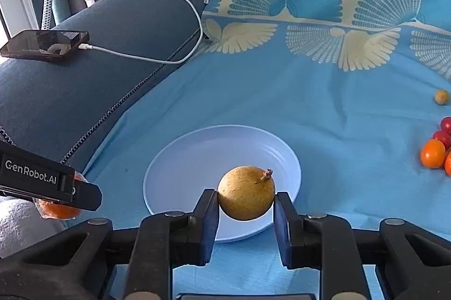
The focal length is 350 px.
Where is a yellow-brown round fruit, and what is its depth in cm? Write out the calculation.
Position in the image: (246, 191)
Edges: (218, 193), (274, 193)
Span in the image = 274 - 218 = 56 px
True span ≈ 2.1 cm
Distance from the camera = focal length × true span / span in the image = 350 × 2.1 / 56 = 13.1 cm
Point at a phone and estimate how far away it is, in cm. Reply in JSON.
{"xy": [51, 45], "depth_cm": 47.7}
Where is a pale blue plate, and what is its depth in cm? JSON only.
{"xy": [189, 165], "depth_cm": 47.3}
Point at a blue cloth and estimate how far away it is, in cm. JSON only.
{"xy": [356, 127], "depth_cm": 51.4}
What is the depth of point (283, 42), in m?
0.747
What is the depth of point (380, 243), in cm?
8.7
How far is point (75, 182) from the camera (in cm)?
15.8
